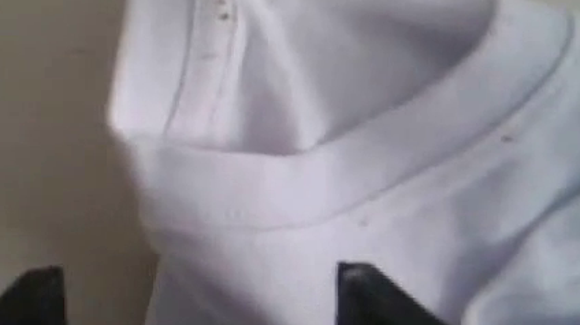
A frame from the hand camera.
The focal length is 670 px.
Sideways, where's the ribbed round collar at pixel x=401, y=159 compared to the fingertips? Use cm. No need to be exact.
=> About 6 cm to the right, I think.
